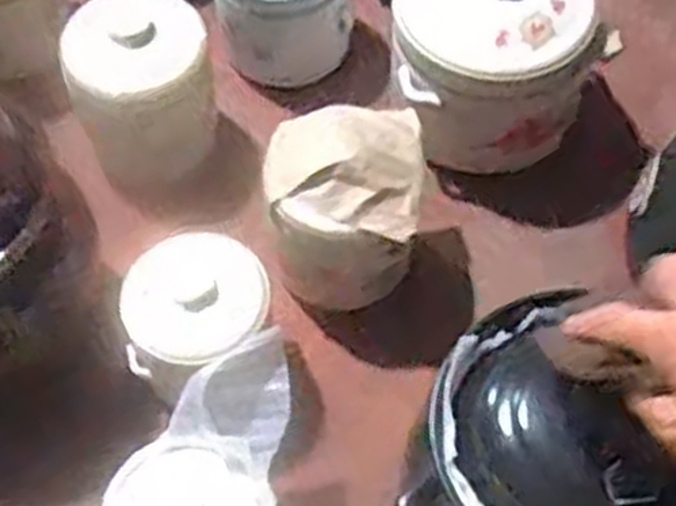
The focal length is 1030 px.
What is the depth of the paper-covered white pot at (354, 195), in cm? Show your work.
Edges: (344, 104), (344, 312)
Real size ≈ 16.1 cm
Size in pixels = 312 - 104 = 208 px
Distance = focal length · real size / size in pixels = 1030 · 16.1 / 208 = 79.7 cm
